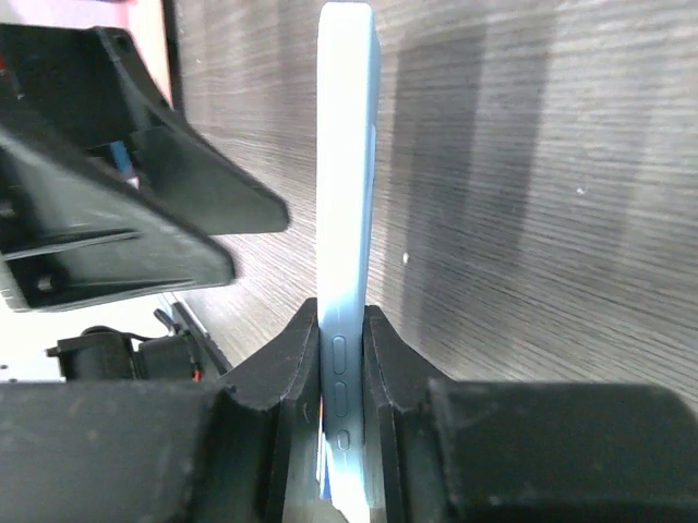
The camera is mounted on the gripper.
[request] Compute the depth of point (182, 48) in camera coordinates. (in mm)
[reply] 413
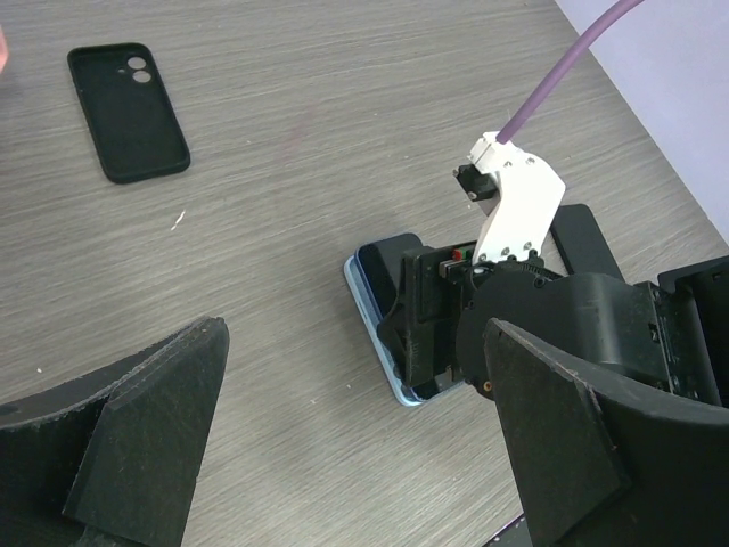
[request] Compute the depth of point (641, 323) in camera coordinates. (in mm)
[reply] 171
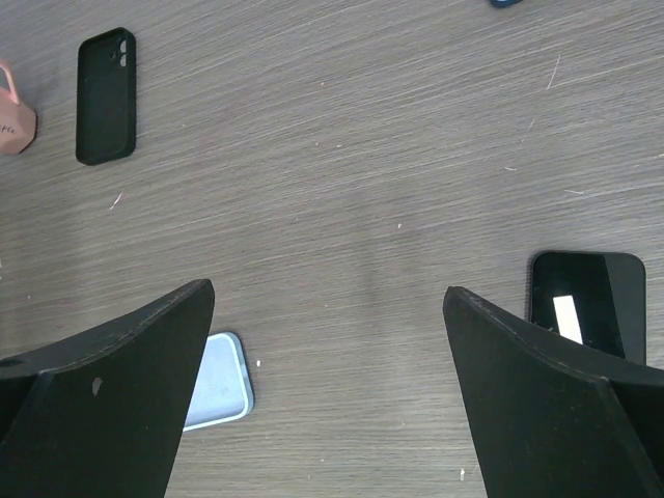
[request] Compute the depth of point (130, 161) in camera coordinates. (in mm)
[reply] 435
